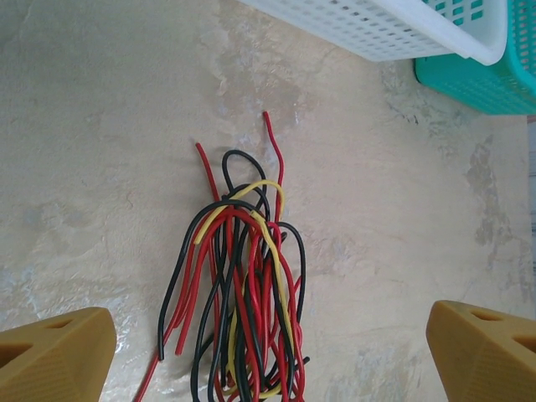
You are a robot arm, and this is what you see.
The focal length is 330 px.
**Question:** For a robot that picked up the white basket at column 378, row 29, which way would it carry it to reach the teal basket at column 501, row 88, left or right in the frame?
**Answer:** Right.

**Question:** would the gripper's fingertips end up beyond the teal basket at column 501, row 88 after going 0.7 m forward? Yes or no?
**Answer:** Yes.

